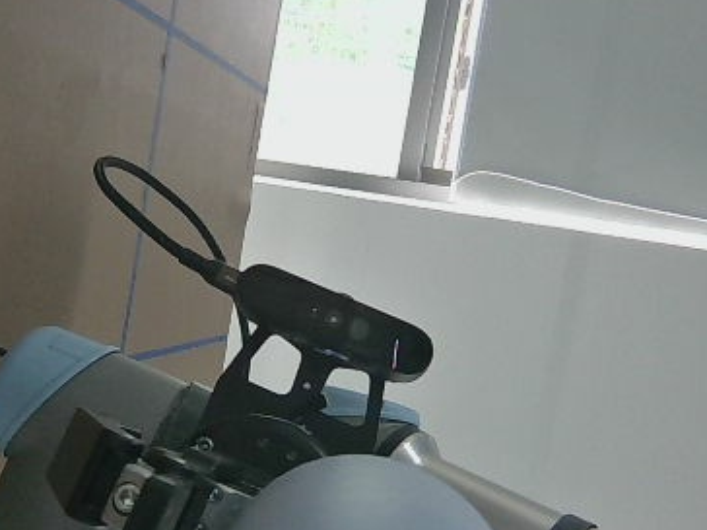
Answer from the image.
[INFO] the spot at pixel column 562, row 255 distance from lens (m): 2.45
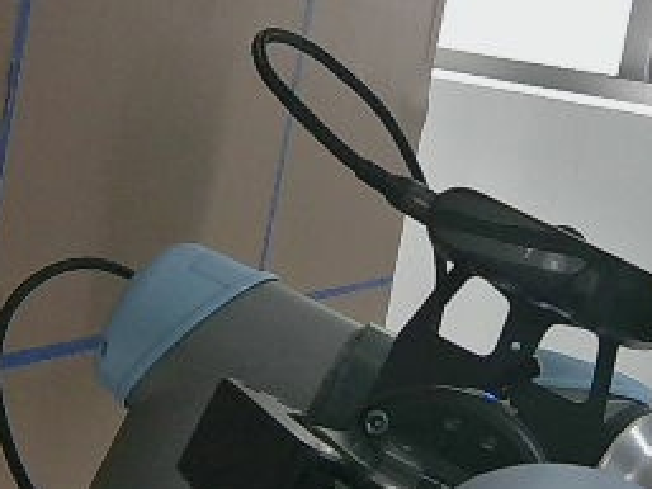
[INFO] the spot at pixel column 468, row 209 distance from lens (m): 0.39
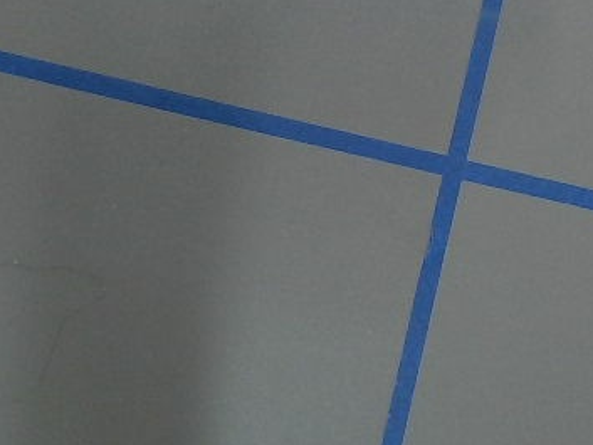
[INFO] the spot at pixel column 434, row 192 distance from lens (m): 0.38
